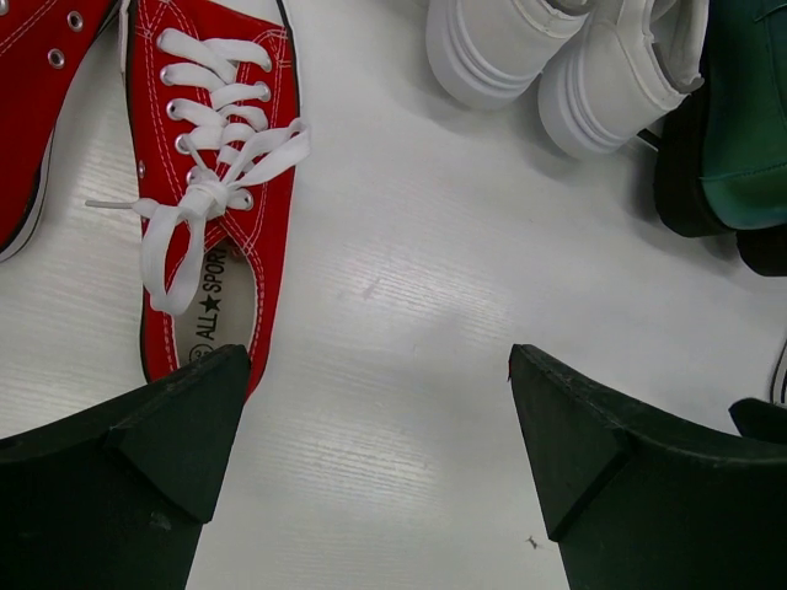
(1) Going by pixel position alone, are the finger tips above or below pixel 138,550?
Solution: The finger tips appear above pixel 138,550 in the photo.
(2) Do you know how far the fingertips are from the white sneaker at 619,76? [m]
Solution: 0.218 m in a straight line.
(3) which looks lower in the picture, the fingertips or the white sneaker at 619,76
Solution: In the picture, the fingertips appear lower than the white sneaker at 619,76.
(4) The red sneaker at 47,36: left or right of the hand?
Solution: Left, as far as I can tell.
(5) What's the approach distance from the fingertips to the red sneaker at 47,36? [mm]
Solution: About 132 mm.
